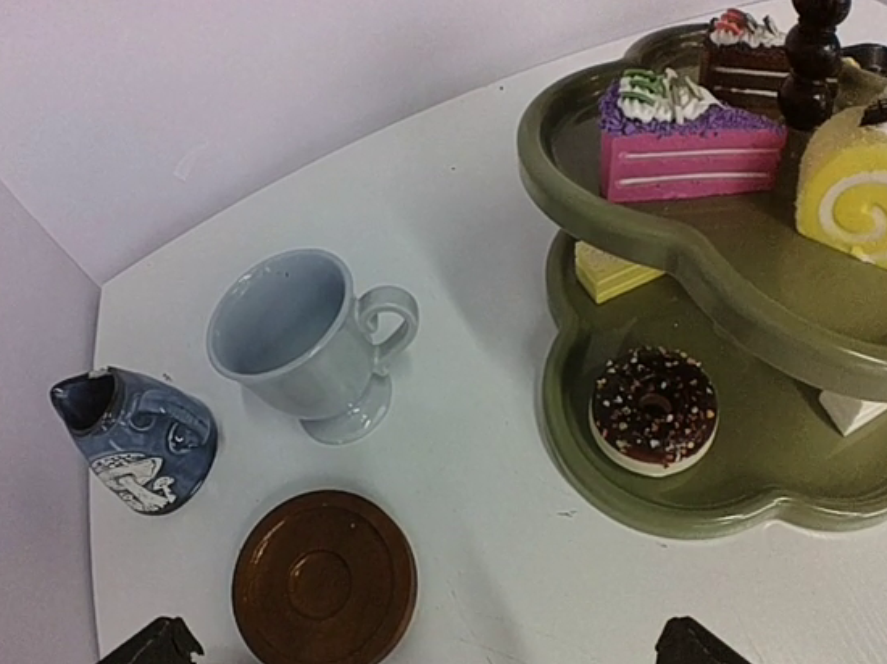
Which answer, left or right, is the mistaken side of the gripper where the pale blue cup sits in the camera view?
right
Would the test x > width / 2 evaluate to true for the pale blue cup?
no
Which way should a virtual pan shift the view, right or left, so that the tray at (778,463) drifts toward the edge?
left
